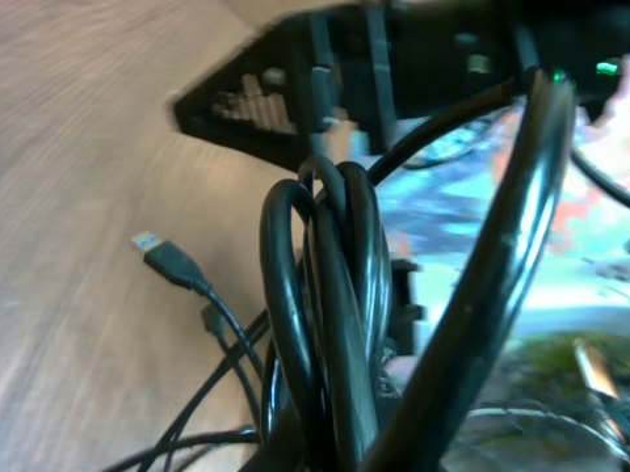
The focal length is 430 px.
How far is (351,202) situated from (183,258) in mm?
366

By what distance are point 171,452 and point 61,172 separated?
0.262 m

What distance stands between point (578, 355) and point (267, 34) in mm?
1426

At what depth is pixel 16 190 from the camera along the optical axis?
371mm

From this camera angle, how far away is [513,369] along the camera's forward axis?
1.424 metres

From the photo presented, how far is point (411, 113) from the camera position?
8.12 inches

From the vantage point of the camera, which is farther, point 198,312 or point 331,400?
point 198,312

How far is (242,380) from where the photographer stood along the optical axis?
1.373 ft

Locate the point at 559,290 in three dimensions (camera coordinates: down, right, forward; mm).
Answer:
(45, 200, 330)

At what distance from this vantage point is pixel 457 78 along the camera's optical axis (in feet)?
0.628

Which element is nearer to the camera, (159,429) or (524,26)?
(524,26)

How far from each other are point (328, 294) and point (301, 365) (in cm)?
1.5

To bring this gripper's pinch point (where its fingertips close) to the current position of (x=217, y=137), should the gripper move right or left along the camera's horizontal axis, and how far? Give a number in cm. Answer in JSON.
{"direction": "left", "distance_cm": 5.3}

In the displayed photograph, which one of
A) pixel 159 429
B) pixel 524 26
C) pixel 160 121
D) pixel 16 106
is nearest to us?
pixel 524 26

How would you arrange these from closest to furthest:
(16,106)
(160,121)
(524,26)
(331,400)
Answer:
(331,400)
(524,26)
(16,106)
(160,121)

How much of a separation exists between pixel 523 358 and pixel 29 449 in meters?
1.467

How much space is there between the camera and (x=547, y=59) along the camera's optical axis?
18.0 cm

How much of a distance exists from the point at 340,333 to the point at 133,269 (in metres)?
0.363

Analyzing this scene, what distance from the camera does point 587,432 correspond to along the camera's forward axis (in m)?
1.090

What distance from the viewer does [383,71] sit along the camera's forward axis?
0.182 meters

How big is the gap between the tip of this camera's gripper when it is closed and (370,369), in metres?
0.017

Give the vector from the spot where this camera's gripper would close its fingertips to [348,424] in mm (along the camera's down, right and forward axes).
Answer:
(-2, -2, -22)

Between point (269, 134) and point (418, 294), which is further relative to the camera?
point (418, 294)

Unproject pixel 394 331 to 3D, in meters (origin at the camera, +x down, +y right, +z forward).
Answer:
(0.078, 0.066, 0.348)

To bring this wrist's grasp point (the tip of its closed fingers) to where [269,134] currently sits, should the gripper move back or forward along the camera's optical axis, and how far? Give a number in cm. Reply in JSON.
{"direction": "forward", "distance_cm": 9.7}

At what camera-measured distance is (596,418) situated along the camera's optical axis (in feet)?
3.547

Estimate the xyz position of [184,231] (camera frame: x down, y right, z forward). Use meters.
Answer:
(-0.005, -0.135, 0.462)
